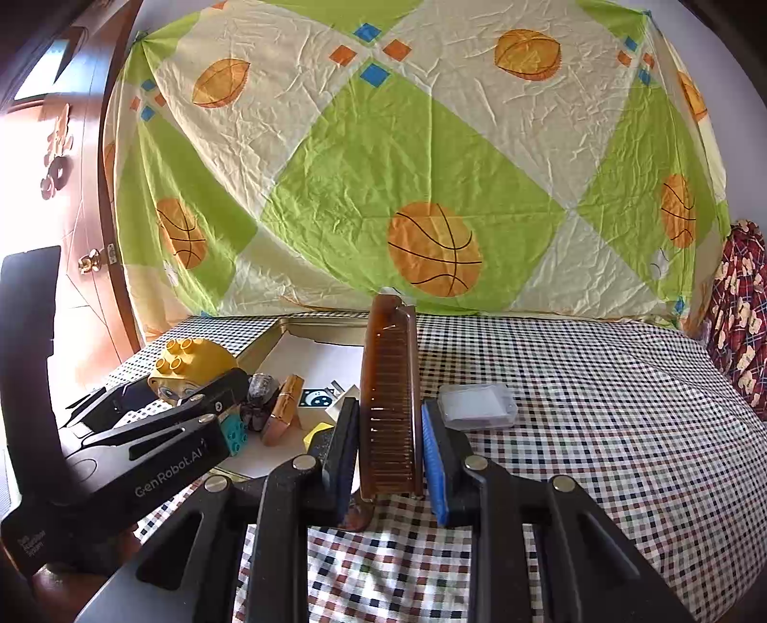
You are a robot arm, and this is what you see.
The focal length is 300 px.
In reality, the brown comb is 0.9 inches wide.
